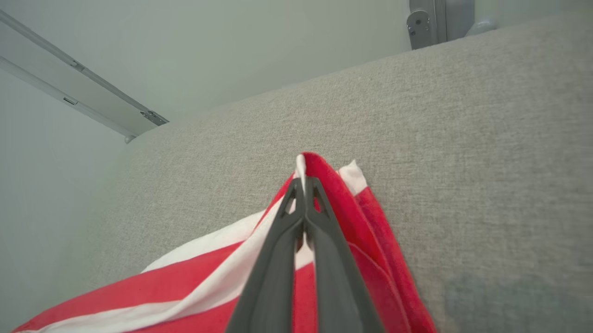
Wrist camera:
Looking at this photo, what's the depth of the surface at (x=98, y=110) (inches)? 27.6
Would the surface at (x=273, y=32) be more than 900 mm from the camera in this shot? No.
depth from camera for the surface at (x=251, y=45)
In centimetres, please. 46.4
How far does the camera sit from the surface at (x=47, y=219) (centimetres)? 60.0
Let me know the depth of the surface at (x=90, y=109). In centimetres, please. 68.4
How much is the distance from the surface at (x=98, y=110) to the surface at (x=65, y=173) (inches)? 8.4
